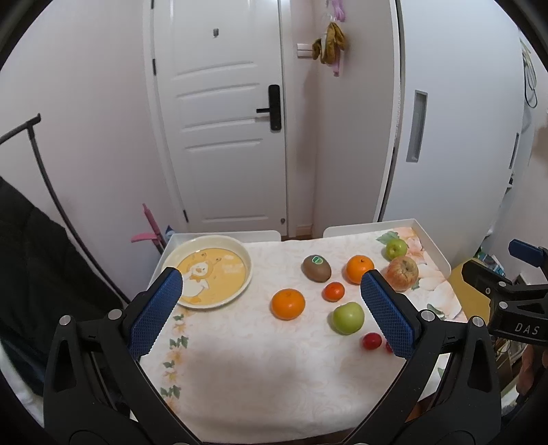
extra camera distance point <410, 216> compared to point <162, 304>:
19 inches.
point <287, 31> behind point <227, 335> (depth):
21 inches.
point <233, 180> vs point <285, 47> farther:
Point <233, 180>.
